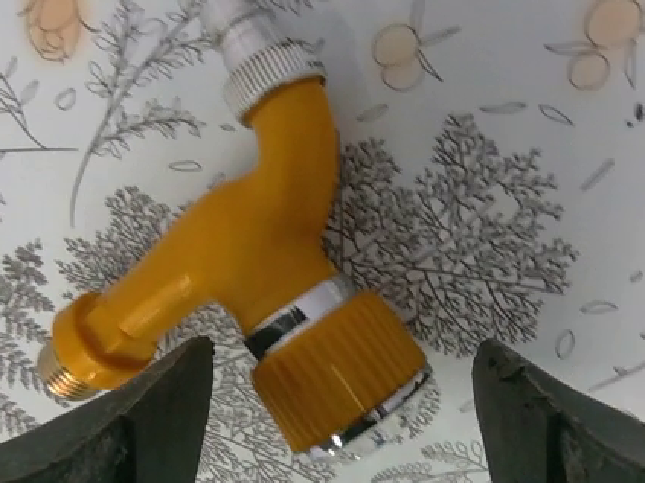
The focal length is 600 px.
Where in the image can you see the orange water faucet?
(246, 258)

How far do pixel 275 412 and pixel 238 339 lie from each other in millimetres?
42

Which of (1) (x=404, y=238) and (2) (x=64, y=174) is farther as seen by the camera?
(2) (x=64, y=174)

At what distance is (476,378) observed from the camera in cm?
14.1

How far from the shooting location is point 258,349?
138 millimetres

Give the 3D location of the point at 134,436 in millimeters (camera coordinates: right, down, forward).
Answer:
(-29, 31, 93)

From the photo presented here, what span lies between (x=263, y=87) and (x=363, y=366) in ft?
0.22

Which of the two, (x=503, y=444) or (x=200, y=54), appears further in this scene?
(x=200, y=54)

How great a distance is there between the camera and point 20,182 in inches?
7.22

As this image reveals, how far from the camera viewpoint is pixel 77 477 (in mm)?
74

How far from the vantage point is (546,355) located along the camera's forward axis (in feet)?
0.49

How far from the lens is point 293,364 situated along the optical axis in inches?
5.11

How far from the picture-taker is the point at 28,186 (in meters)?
0.18

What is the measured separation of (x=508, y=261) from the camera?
149 millimetres

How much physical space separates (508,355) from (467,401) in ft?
0.13

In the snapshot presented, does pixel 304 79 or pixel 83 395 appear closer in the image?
pixel 304 79

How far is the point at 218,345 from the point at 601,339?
105mm

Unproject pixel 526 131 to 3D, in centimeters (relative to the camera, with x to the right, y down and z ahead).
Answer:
(4.9, -2.6, 14.2)
